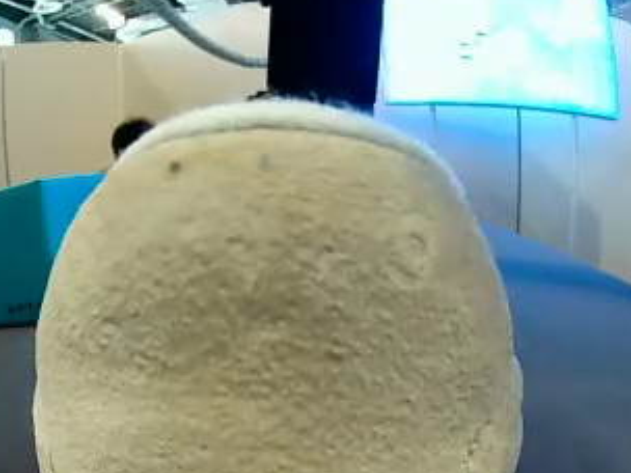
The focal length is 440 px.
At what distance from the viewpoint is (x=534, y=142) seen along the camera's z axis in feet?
6.571

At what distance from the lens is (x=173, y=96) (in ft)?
8.304

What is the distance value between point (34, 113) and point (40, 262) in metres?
2.368

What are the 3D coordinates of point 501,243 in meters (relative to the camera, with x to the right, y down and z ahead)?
(0.303, 0.000, 0.678)

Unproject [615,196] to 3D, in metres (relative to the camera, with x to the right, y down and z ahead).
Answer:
(1.582, -0.319, 1.960)

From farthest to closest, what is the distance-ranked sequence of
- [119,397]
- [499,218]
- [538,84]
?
[499,218]
[538,84]
[119,397]

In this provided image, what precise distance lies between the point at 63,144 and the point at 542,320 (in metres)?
2.668

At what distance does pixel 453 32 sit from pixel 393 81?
37.6cm

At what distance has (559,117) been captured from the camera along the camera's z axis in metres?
1.928

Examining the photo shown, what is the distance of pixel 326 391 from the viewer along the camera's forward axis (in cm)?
4.5

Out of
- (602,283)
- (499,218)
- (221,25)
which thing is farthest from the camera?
(221,25)

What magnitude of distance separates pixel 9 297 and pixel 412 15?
197.9 cm

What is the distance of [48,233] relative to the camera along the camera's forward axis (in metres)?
0.360

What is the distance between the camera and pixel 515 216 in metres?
2.115

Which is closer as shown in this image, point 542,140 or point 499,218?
point 542,140

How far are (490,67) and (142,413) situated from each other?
2.043 m

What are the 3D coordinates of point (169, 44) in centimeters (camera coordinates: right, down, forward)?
(-88.4, -126.4, 249.8)

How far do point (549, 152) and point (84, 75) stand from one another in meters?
2.648

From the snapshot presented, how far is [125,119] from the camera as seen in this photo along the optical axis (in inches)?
103.13

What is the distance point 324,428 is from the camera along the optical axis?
0.044 m

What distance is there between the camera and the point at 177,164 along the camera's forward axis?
5.0 cm
